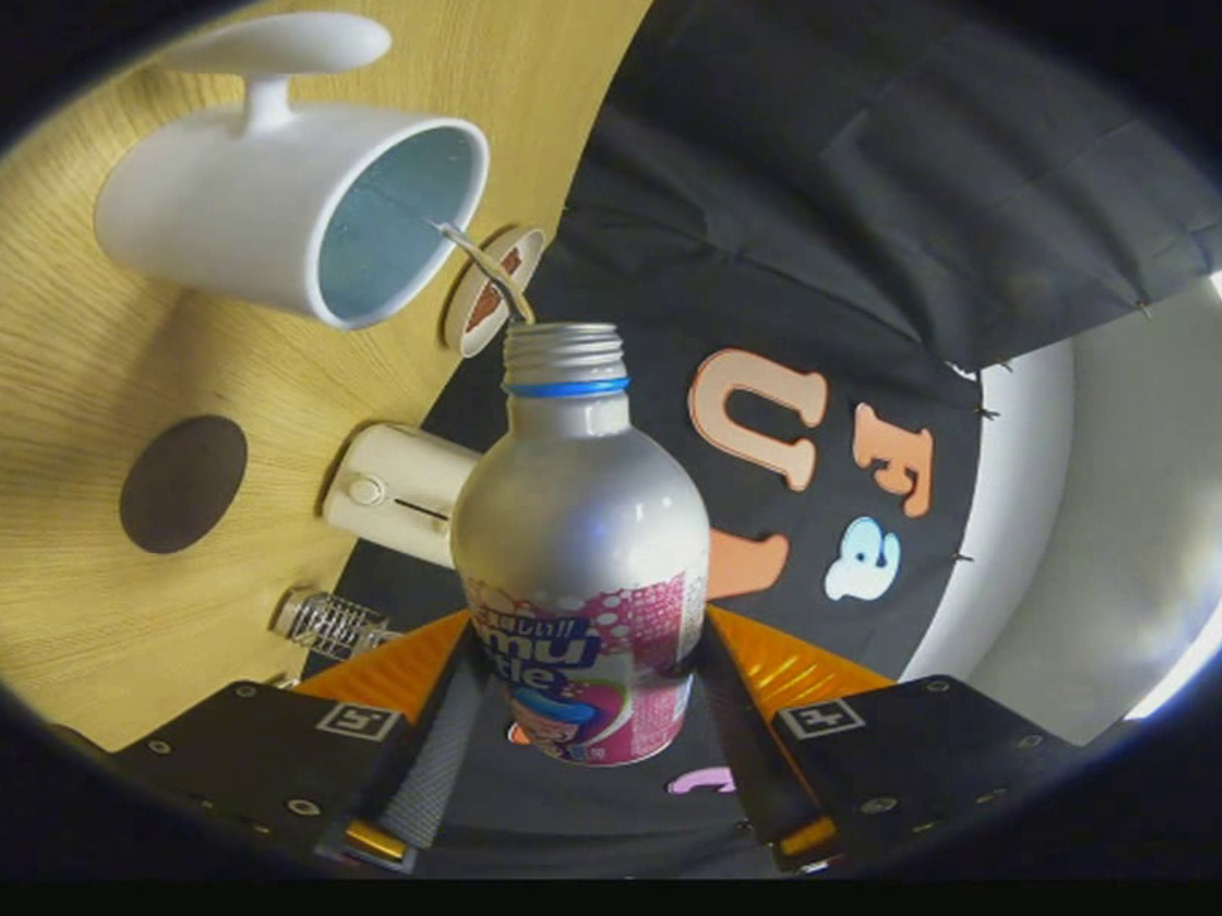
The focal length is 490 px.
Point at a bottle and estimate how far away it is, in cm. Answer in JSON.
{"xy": [582, 528], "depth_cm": 10.0}
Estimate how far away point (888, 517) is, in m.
0.911
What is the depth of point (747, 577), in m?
0.848
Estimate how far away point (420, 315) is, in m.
0.427
